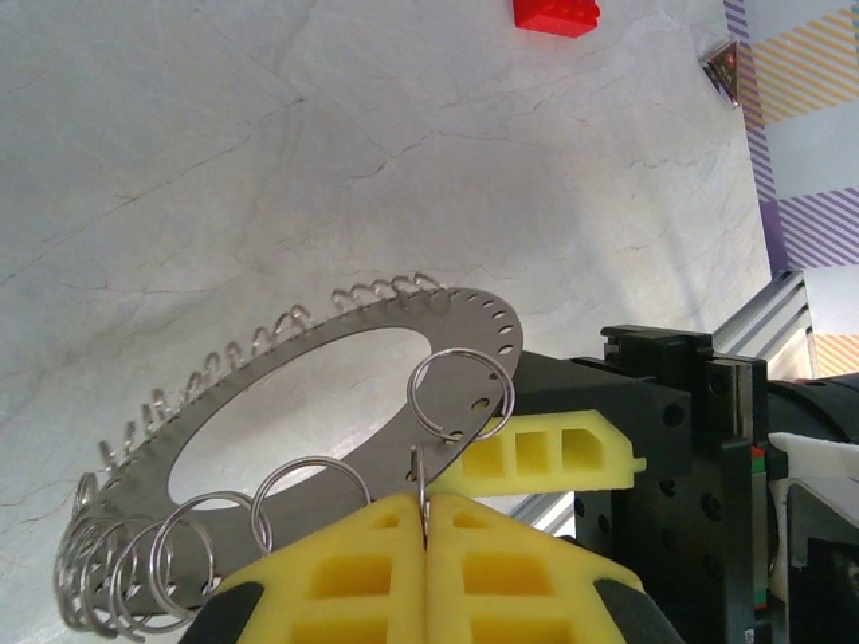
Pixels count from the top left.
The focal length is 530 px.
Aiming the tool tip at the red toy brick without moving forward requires 0.101 m to the right and 0.102 m up.
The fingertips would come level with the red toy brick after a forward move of 0.339 m.
